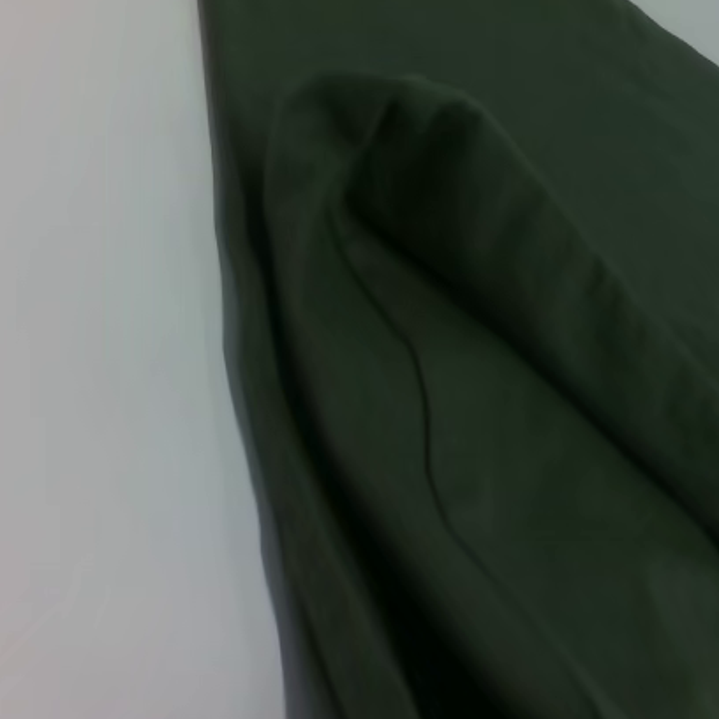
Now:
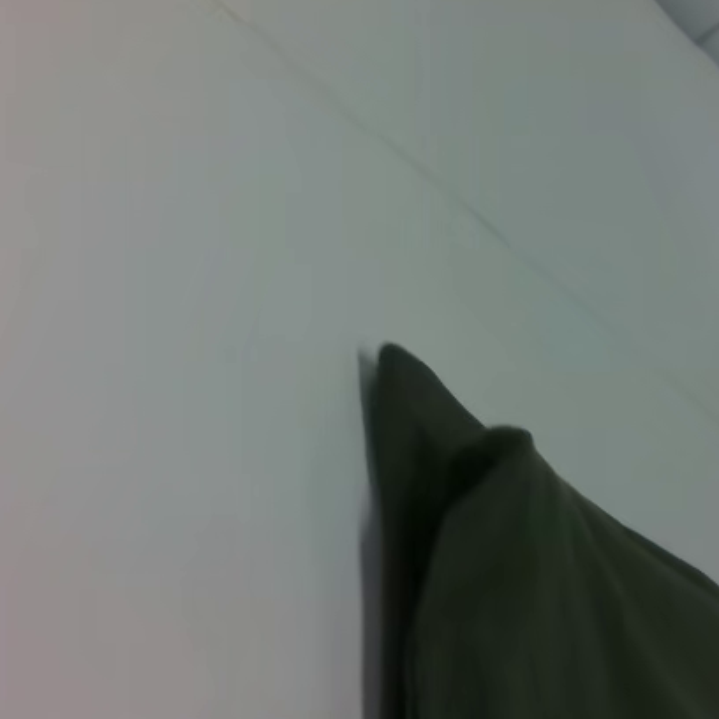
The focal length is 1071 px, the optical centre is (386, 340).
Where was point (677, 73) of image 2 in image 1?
out of view
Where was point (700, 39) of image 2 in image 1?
out of view
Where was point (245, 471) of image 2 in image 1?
[136, 274]
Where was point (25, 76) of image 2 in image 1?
out of view
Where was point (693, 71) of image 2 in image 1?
out of view
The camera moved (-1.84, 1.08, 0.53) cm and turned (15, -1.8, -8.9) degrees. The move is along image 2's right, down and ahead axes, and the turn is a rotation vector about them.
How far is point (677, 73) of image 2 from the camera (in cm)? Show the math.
Match in image 1: out of view, so can't triangulate
Depth by eye ≈ 81.3 cm
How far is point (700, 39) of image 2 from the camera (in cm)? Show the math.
Match in image 1: out of view, so can't triangulate
Depth by eye ≈ 94.8 cm
